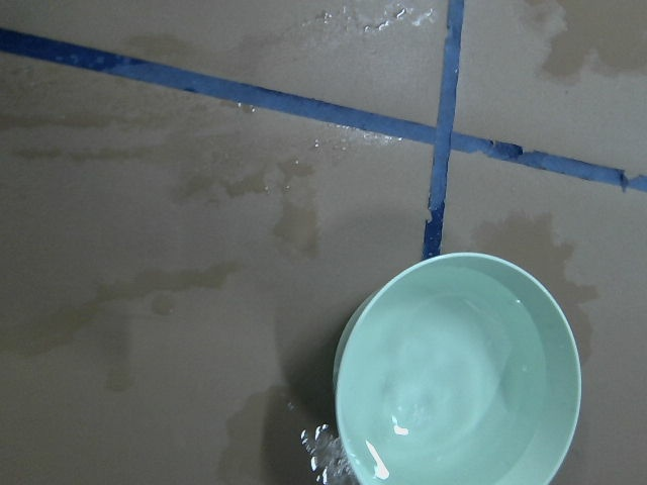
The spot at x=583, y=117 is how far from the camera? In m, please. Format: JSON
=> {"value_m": 0.282}
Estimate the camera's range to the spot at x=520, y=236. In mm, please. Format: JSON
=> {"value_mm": 266}
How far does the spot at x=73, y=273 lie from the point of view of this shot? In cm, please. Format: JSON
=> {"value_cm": 20.7}
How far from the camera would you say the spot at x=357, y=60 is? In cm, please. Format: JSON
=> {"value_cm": 24.6}
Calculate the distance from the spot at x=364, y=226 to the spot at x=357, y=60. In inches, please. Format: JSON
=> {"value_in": 3.4}
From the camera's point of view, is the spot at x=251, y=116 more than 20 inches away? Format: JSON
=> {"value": false}
